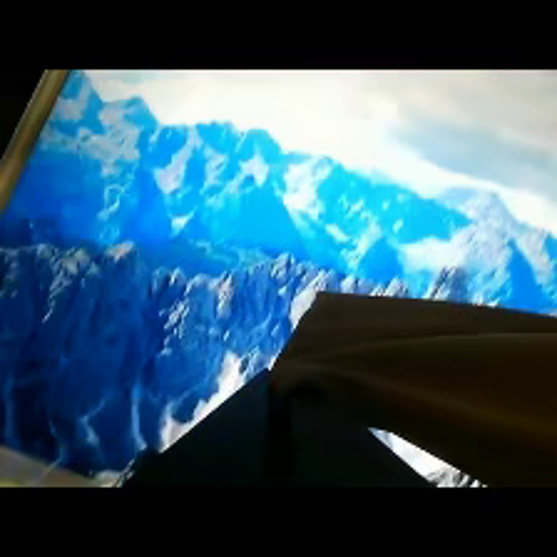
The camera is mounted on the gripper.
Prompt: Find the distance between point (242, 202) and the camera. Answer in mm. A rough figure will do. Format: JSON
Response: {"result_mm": 485}

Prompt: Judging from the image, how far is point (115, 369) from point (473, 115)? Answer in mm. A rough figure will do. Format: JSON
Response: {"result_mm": 345}

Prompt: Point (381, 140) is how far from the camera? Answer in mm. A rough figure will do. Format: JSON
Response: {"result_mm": 472}

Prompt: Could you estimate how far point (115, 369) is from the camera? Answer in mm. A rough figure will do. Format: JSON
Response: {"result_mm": 481}

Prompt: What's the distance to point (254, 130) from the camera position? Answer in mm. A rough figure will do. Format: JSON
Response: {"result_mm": 493}

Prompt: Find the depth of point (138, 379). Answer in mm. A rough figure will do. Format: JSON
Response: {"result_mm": 476}

